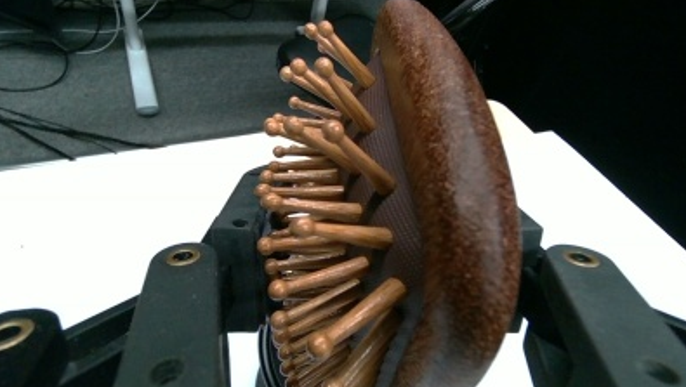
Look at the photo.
Estimate the distance between the camera and the hairbrush at (438, 203). (Unit: m)
Answer:
0.063 m.
How much extra depth does point (132, 94) have over point (443, 40) (m)?
Answer:
1.223 m.
Give the depth of point (481, 151) relative to the camera. (Unit: m)
Answer:
0.063 m.
